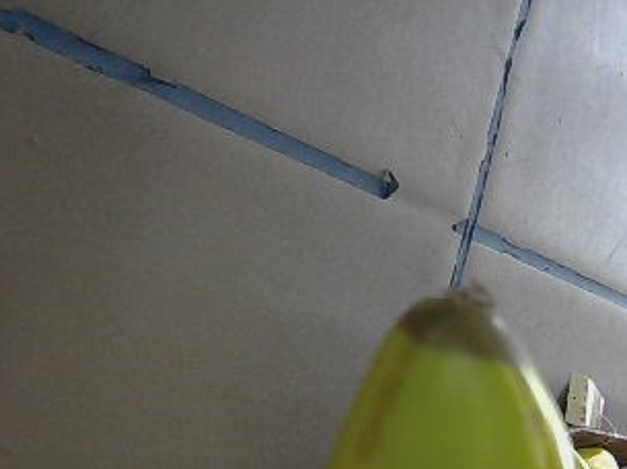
depth of the surface at (146,383)
Measure in mm. Leave out the unit. Answer: 438
Between the surface at (340,315) and the surface at (220,223), how far is it (mm)? Leave out the unit. Answer: 106
I want to know how far the surface at (132,151) is from the surface at (264,21). Measure in mm. Leave out the unit. Answer: 97
what is distance between the surface at (146,383) and the surface at (181,202)
Measure in mm. Leave out the unit. Answer: 84
Please report the distance between the lens and the surface at (340,315). Measure in mm. Leave out the unit. Answer: 532
What's the range from the camera to the surface at (181,202) (mm)? Leave out the unit. Answer: 440
